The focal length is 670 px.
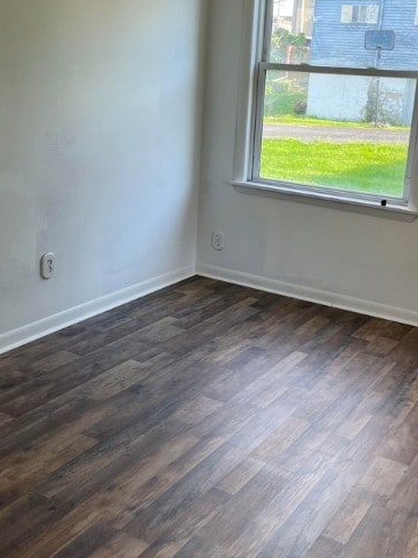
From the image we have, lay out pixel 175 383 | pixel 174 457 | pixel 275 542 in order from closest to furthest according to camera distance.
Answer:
pixel 275 542, pixel 174 457, pixel 175 383

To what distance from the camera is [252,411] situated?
282 cm

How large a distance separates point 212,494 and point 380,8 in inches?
110

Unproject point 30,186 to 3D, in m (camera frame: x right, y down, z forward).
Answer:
(-0.85, -0.44, 3.17)

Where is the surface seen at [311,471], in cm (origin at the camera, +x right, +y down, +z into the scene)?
(37, 69, 243)

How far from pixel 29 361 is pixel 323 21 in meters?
2.52

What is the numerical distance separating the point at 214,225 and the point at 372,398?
6.07 ft

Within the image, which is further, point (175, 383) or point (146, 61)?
point (146, 61)

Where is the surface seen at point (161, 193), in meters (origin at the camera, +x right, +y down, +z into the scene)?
(-0.29, -0.53, 4.09)

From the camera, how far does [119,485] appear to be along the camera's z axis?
2286 millimetres

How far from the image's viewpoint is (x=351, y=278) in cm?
404

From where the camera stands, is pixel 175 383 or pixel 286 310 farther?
pixel 286 310

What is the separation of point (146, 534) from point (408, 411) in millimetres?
1366

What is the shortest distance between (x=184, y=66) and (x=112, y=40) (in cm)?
69

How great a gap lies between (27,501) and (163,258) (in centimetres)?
225

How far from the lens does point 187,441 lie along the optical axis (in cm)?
256

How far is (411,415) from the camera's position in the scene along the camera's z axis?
2.87 meters

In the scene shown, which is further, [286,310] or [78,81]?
[286,310]

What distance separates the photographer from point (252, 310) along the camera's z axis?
13.0 feet

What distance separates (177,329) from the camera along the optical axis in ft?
11.8

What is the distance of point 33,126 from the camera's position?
3.11 meters

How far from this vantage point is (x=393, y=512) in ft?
7.31

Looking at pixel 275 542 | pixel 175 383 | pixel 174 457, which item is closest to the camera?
pixel 275 542
